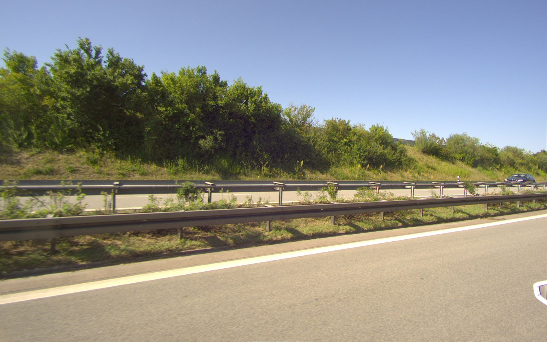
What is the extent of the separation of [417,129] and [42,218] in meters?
51.7

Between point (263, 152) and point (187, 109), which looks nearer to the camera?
point (187, 109)

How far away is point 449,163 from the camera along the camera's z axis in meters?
47.6

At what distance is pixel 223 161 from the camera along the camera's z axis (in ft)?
73.8

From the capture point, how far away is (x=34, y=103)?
19569mm

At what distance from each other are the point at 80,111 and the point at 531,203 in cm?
2790

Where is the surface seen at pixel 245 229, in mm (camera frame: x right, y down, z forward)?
(-699, 1234, 6414)

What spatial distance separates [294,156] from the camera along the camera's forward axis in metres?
28.3

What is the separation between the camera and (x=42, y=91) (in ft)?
63.2

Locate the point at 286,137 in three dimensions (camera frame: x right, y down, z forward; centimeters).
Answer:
(110, -351, 2903)

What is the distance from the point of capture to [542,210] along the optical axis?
12677mm

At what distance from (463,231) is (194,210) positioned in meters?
7.16

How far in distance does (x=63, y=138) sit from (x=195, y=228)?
19045mm

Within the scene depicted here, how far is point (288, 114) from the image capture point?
29688 millimetres

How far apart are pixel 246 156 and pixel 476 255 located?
21.1m

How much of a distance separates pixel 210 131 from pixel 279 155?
282 inches

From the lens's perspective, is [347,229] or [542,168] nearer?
[347,229]

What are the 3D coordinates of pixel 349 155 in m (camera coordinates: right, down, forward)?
(8.81, -2.03, 33.56)

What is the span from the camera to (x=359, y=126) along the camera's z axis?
37.0 m

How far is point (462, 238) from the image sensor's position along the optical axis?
6.87 m

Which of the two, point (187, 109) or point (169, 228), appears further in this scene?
point (187, 109)

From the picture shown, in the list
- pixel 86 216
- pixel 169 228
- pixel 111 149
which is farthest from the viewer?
pixel 111 149

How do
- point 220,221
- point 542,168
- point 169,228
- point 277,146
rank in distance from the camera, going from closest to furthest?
1. point 169,228
2. point 220,221
3. point 277,146
4. point 542,168
